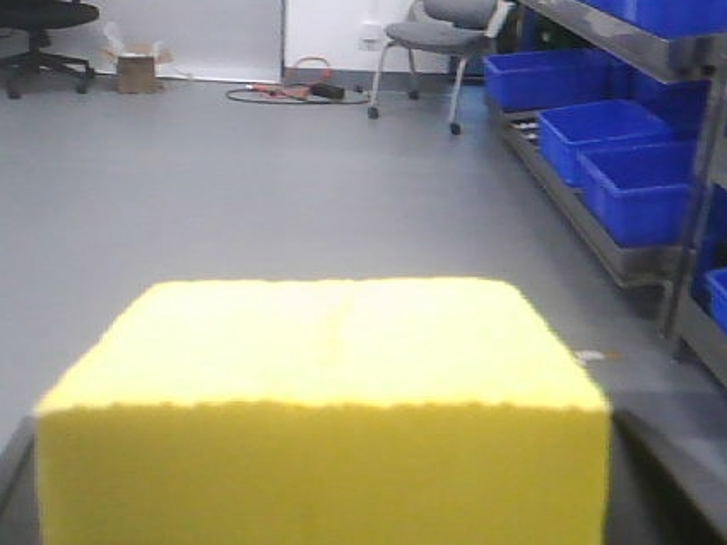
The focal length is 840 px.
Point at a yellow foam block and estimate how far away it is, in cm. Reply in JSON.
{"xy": [324, 460], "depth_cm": 7.4}
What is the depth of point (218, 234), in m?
2.688
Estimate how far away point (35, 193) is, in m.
2.982
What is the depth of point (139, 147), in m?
3.524
